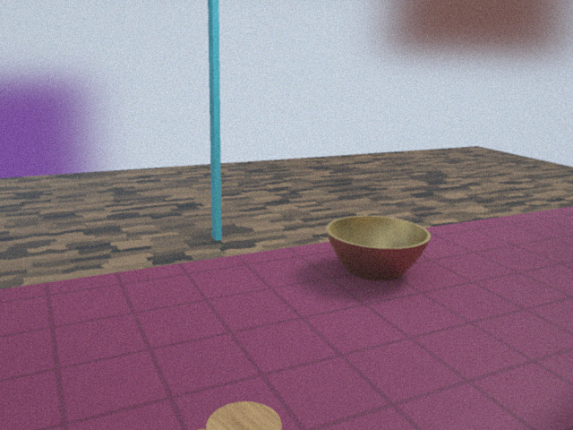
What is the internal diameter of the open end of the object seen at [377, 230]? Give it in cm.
Roughly 7.5 centimeters

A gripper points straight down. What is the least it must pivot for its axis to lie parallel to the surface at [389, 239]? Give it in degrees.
Roughly 30°

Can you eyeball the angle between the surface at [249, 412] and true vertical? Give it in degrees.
Roughly 90°

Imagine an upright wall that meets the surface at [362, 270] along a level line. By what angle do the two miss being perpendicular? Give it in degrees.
Roughly 56°

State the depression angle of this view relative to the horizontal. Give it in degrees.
Roughly 17°

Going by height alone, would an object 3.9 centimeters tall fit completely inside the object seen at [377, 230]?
No

